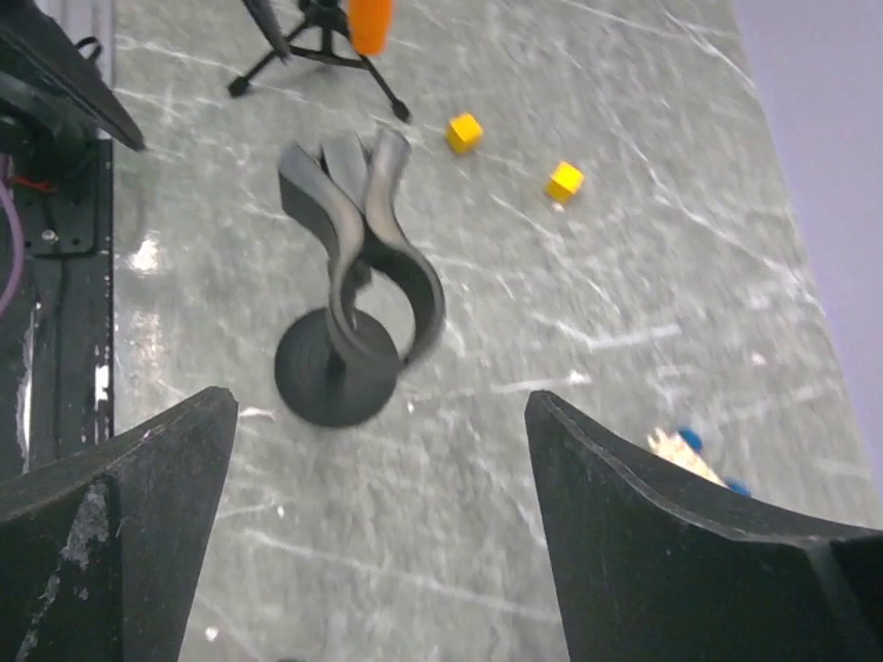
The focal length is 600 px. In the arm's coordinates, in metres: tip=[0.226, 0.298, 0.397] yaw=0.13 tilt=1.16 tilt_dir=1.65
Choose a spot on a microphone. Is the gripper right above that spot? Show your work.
Microphone: at (366, 35)
Going straight down, the gripper lands at: (339, 473)
Gap right in the image ≈ 0.003 m
Gap up in the image ≈ 0.296 m
Image right, in the arm's axes = (cos(yaw), sin(yaw)) = (cos(0.13), sin(0.13)) = (0.992, 0.130)
Image up, in the arm's axes = (-sin(yaw), cos(yaw)) = (-0.130, 0.992)
Move = gap right * image right + gap up * image up = 0.003 * (0.992, 0.130) + 0.296 * (-0.130, 0.992) = (-0.036, 0.294) m
New position = tip + move = (0.226, 0.298) + (-0.036, 0.294) = (0.190, 0.592) m
Length of the move = sqrt((-0.036)^2 + 0.294^2) = 0.296 m
Lined up (within 0.02 m)? 0.296 >= 0.02, so no
